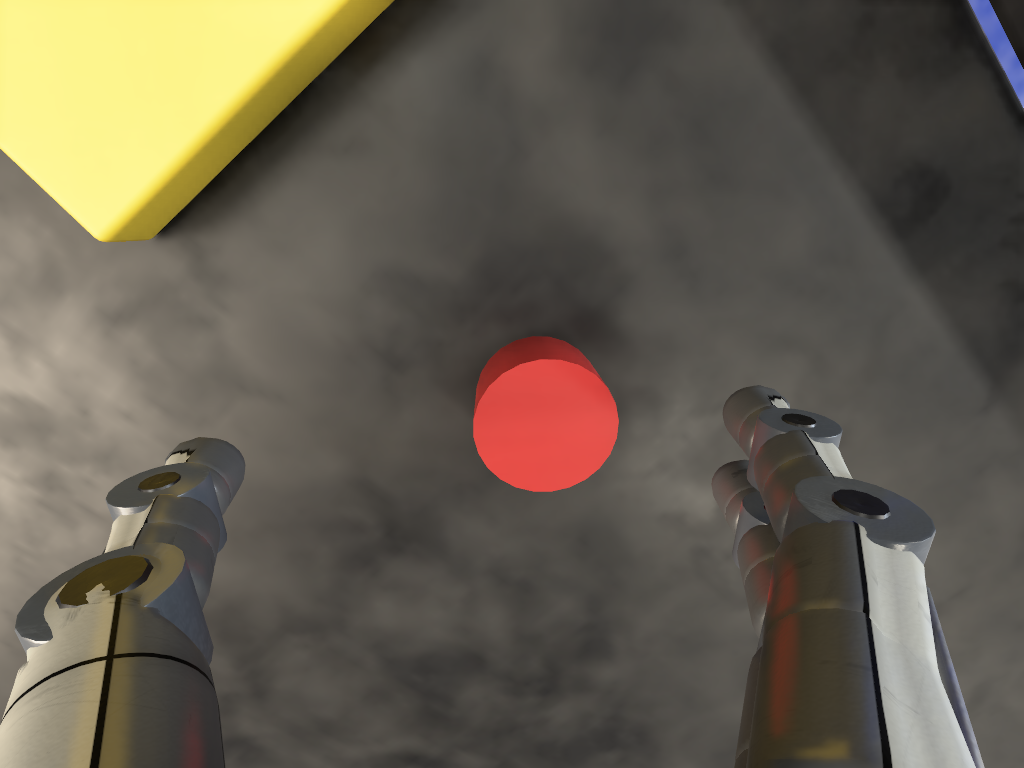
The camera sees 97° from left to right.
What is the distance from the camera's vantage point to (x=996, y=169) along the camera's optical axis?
15.5 centimetres

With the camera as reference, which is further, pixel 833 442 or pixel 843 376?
pixel 843 376

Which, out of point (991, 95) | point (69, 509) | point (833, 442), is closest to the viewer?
point (833, 442)

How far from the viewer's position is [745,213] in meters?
0.156

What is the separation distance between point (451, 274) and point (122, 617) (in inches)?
4.90

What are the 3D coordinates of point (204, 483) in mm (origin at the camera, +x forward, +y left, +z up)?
(99, 68, -22)

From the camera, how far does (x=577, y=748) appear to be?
24.8cm

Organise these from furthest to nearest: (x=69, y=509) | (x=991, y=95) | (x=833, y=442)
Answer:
1. (x=69, y=509)
2. (x=991, y=95)
3. (x=833, y=442)

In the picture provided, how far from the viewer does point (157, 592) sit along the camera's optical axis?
6.8 centimetres

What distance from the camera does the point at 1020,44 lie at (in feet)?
0.444

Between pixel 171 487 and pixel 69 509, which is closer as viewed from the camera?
pixel 171 487

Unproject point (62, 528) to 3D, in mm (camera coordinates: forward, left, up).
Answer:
(188, 187, -60)

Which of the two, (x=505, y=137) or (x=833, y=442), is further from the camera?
(x=505, y=137)

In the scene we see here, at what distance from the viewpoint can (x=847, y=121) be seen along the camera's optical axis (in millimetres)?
148

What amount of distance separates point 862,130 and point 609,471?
0.484 ft

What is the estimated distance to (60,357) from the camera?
0.537ft

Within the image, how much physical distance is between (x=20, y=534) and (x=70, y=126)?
171mm

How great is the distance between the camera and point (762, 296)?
0.546ft

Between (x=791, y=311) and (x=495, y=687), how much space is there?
22.2 cm

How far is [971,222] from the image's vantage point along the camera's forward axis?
160 mm

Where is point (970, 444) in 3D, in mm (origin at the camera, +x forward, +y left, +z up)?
(192, -195, -26)

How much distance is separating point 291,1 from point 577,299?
0.377ft

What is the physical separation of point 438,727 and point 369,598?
0.092 meters
